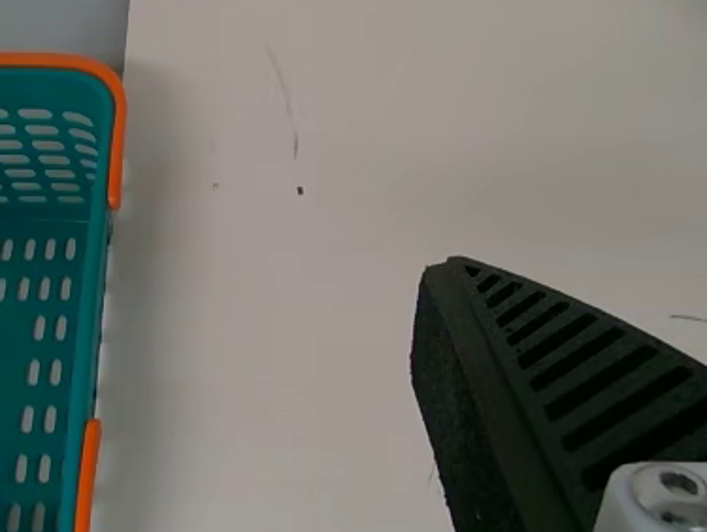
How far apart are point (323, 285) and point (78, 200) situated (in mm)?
265

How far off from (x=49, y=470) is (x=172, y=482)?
0.163 meters

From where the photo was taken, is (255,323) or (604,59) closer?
(255,323)

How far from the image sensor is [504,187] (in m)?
0.525

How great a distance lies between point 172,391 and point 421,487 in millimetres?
157

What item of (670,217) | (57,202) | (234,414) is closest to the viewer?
(234,414)

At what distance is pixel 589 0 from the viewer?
60.0cm

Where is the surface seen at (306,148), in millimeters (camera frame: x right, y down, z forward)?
(-34, -85, 524)

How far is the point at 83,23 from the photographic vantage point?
2.136ft

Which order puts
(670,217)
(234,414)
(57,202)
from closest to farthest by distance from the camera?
1. (234,414)
2. (670,217)
3. (57,202)

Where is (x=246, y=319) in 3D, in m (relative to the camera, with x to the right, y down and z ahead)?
(-0.069, 0.034, 0.470)

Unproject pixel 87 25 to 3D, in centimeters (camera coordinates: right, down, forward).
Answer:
(-25.0, -22.6, 65.4)

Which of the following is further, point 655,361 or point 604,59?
point 604,59

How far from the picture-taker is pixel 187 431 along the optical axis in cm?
43.9

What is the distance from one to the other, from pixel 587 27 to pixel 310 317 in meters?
0.324

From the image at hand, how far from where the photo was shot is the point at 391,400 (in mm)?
458

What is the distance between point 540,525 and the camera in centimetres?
7.7

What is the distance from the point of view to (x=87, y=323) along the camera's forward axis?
406 millimetres

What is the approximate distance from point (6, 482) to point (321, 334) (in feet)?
0.869

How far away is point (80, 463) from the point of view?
0.359 metres

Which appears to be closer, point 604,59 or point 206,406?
point 206,406

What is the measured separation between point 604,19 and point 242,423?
1.370 feet

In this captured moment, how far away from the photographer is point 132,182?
502 millimetres
